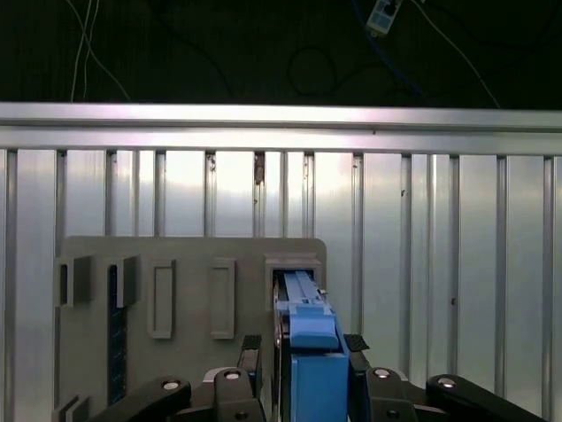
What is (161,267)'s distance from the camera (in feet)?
0.863

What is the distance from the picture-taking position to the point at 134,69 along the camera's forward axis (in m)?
1.102

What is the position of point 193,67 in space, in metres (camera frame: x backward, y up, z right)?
(-1.103, 0.450, -0.276)

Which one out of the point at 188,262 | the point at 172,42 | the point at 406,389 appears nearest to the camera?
the point at 406,389

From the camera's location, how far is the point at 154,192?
0.281 meters

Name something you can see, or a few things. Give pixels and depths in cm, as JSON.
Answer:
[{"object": "holder tray", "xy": [192, 264], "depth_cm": 27.2}]

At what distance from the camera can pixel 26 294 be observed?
0.908 feet

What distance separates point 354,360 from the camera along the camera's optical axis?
131 mm

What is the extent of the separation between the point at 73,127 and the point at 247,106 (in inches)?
5.60

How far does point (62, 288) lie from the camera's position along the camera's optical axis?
249 mm

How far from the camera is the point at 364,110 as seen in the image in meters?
0.286

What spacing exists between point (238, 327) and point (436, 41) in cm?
118.5

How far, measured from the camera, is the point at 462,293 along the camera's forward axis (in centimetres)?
28.6

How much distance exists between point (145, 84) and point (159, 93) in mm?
53

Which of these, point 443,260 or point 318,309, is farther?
point 443,260

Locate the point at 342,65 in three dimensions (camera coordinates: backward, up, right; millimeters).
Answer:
(-1111, 460, 193)

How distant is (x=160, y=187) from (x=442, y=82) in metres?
1.107

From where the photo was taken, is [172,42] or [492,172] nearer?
[492,172]
